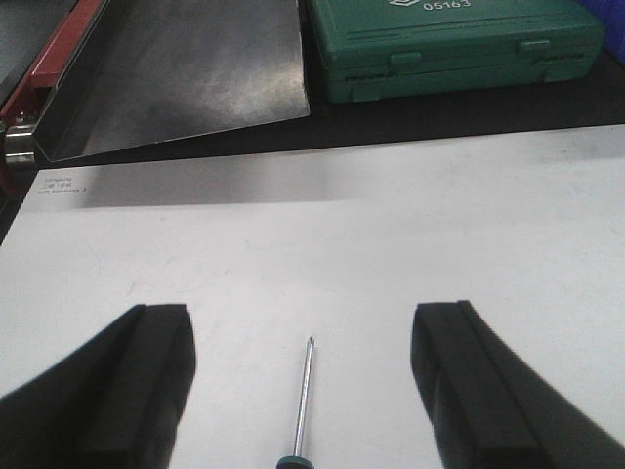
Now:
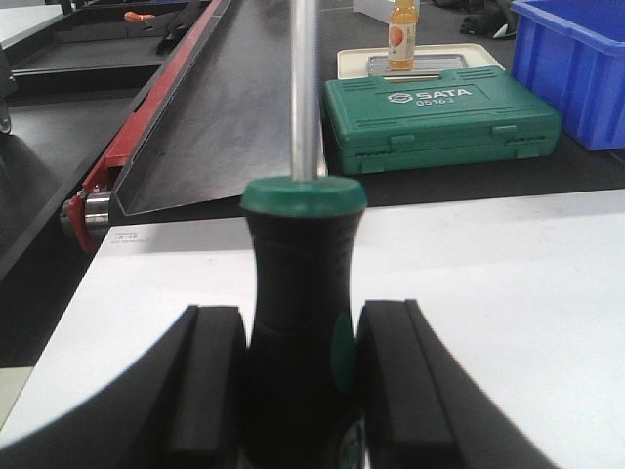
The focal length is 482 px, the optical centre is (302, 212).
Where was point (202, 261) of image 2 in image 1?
[152, 220]
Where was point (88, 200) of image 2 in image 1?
[8, 135]
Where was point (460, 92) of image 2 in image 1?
out of view
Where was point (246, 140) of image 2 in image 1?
[206, 54]
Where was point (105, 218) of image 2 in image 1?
[31, 158]
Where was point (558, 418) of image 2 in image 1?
hidden
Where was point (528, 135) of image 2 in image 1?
[563, 52]
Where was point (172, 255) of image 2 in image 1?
[114, 211]
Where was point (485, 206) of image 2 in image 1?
[502, 144]
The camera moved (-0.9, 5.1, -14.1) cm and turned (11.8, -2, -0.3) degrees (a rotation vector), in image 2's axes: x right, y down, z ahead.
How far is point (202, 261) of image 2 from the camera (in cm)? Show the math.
In image 1: (152, 220)
Lens distortion: small
Corrected for the turn = (152, 220) rotated by (-11.8, 2, 0.3) degrees = (167, 320)
Parallax in y = 320 − 261 = 59 px
Pixels from centre = 320 − 212 = 108 px
Depth = (focal length × move down − pixels from centre × move ahead) ÷ parallax = (482 × 5.1 − 108 × (-14.1)) ÷ 59 = (2458.2 − (-1522.8)) ÷ 59 = 3981 ÷ 59 = 67.5 cm
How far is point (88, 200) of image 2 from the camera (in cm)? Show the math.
In image 1: (8, 135)
Lens distortion: small
Corrected for the turn = (8, 135) rotated by (-11.8, 2, 0.3) degrees = (34, 234)
Parallax in x = 34 − 88 = -54 px
Pixels from centre = 34 − 302 = -268 px
Depth = (focal length × move right − pixels from centre × move ahead) ÷ parallax = (482 × (-0.9) − (-268) × (-14.1)) ÷ (-54) = (-433.8 − 3778.8) ÷ (-54) = -4212.6 ÷ (-54) = 78.0 cm
